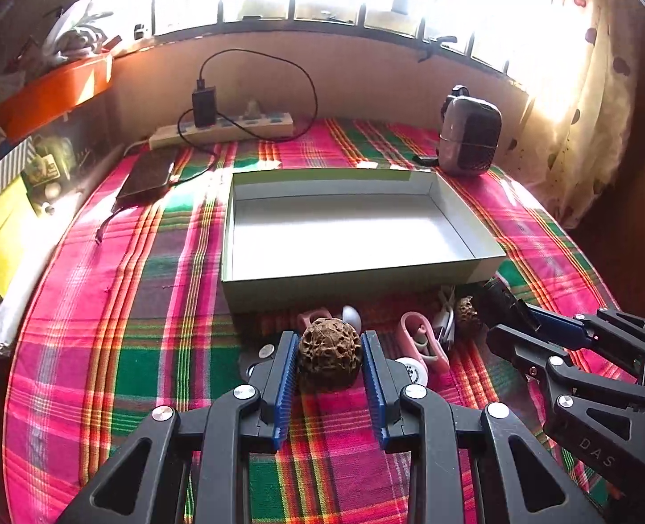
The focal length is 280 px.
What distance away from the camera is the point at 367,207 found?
11.57 inches

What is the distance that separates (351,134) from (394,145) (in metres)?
0.08

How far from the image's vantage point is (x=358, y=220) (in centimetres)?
27.5

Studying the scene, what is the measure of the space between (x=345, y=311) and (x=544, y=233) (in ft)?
1.22

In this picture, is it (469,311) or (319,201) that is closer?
(469,311)

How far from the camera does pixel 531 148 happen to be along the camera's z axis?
1.923 feet

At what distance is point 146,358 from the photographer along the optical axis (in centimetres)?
15.6

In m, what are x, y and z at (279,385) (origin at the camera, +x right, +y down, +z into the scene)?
(-0.014, 0.039, 0.081)

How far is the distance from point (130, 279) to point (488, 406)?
261 mm

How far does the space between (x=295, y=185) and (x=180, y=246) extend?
0.441 ft

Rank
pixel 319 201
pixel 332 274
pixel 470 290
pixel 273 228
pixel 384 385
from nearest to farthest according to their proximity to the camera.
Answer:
pixel 384 385 < pixel 332 274 < pixel 470 290 < pixel 273 228 < pixel 319 201

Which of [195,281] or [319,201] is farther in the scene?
[319,201]

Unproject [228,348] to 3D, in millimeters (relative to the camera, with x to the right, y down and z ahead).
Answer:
(-64, 58, 172)

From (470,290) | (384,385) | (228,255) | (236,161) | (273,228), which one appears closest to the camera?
(384,385)

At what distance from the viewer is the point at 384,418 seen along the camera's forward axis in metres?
0.07

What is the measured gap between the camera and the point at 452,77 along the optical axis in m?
0.48

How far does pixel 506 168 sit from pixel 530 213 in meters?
0.46

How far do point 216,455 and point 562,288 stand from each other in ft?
1.22

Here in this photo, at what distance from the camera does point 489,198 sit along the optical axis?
363mm

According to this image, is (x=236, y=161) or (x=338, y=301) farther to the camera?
(x=236, y=161)

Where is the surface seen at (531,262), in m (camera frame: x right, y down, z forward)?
(0.255, -0.001, 0.266)

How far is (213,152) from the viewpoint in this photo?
0.38m

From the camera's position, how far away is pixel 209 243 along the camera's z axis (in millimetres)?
240
